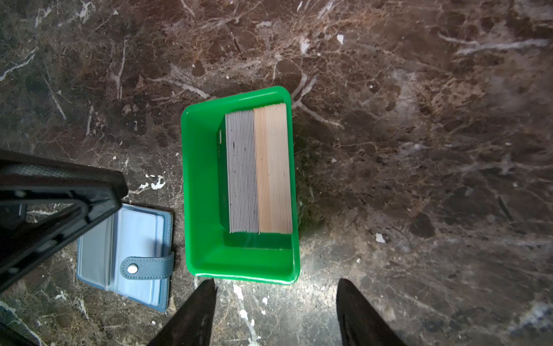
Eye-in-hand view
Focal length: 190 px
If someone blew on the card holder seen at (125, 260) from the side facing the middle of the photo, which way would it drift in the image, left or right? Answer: left
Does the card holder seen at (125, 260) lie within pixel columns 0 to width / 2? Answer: yes
